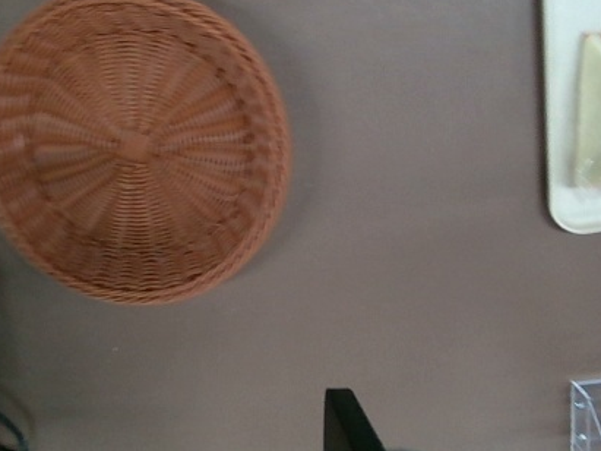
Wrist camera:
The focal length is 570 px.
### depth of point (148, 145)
about 53.8 centimetres

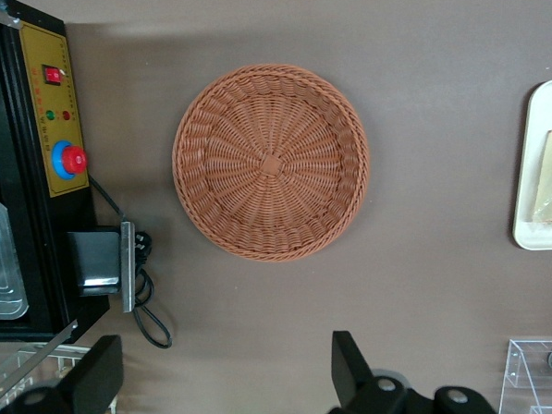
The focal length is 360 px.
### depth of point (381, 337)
about 65.2 centimetres

